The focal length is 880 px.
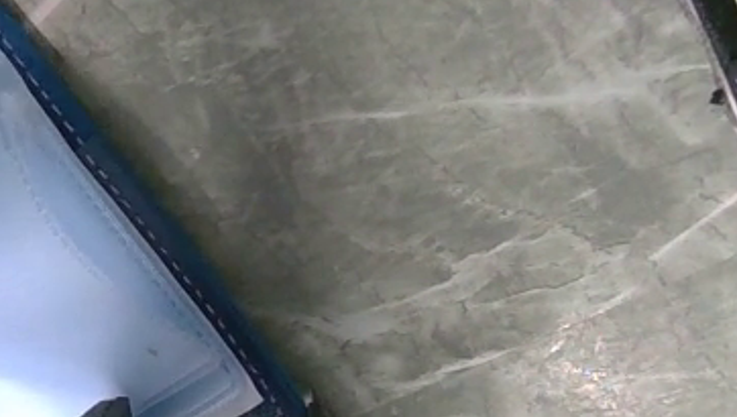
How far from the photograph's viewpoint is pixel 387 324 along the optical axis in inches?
5.61

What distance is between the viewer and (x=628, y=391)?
14.1cm

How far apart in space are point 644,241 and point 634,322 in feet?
0.043

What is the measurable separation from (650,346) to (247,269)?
0.209 ft

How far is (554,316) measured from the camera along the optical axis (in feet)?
0.456

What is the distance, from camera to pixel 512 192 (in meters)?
0.134

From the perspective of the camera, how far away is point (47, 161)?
13.6 cm

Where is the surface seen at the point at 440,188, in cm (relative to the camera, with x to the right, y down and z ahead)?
(1.0, -0.3, 13.5)

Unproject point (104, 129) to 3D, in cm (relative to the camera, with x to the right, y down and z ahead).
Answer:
(-4.2, -1.3, 13.7)

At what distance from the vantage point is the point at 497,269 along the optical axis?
13.8 centimetres

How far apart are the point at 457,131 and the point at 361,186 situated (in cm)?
1.6

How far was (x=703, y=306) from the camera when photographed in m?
0.136

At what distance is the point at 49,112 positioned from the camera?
0.438 feet

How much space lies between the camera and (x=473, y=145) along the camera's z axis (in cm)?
13.3

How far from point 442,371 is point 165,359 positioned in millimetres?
46

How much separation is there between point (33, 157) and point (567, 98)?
0.080m

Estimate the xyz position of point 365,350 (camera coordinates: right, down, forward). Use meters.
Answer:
(-0.001, 0.024, 0.144)
